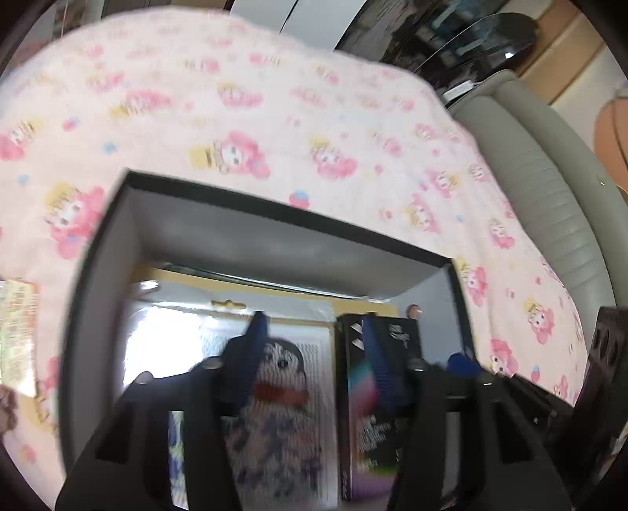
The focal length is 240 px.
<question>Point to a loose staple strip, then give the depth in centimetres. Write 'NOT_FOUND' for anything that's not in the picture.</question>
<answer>NOT_FOUND</answer>
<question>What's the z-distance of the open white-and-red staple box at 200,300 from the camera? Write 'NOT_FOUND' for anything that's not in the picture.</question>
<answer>NOT_FOUND</answer>
<question>Camera distance of the silver cartoon packet at 282,377? Write 'NOT_FOUND' for anything that's not in the picture.</question>
<answer>Roughly 16.0 cm.</answer>
<question>What's the as-the-crow-flies distance from point 285,200 to the pink cartoon blanket at 275,118? Write 'NOT_FOUND' for anything that's not in the picture.</question>
<answer>Roughly 17.3 cm.</answer>
